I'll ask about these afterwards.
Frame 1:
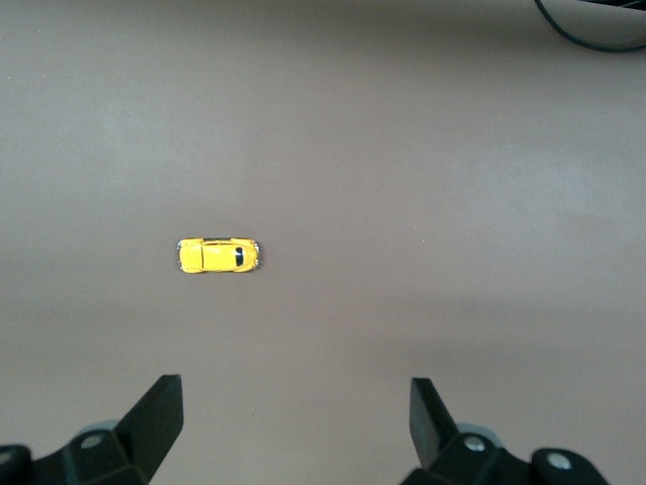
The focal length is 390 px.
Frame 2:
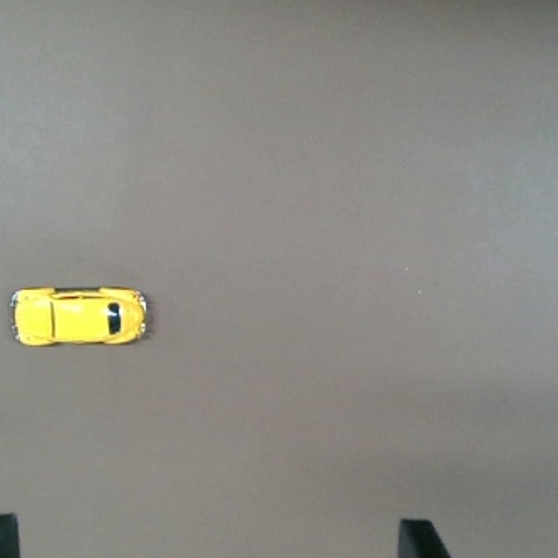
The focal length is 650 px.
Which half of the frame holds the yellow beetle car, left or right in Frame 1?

Left

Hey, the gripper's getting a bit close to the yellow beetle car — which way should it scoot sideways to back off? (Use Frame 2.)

Right

